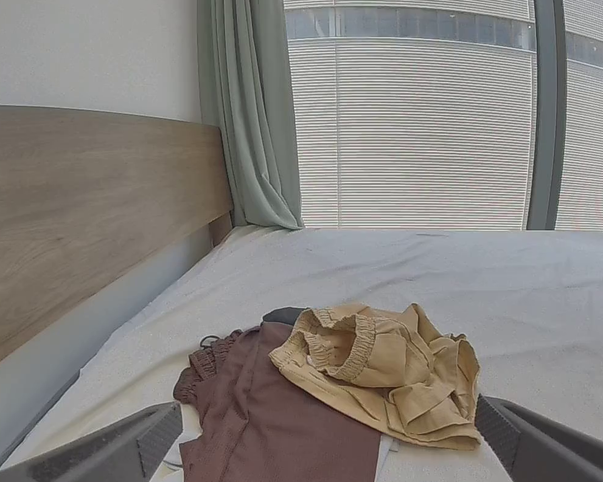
### What distance is the spot at (x=592, y=123) from the camera at? Reply in plain English.
The spot at (x=592, y=123) is at a depth of 47.5 inches.

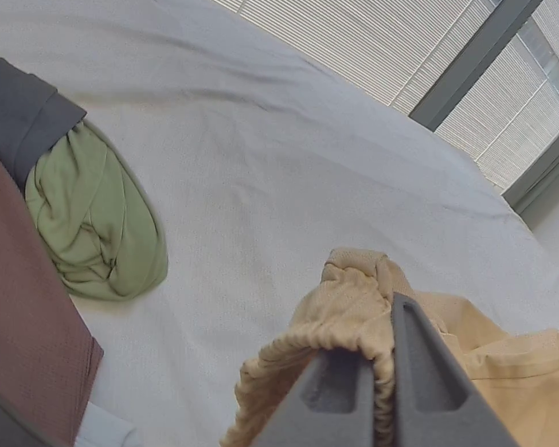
### What distance is the spot at (x=364, y=65) from the camera at? Reply in plain English.
The spot at (x=364, y=65) is at a depth of 45.3 inches.

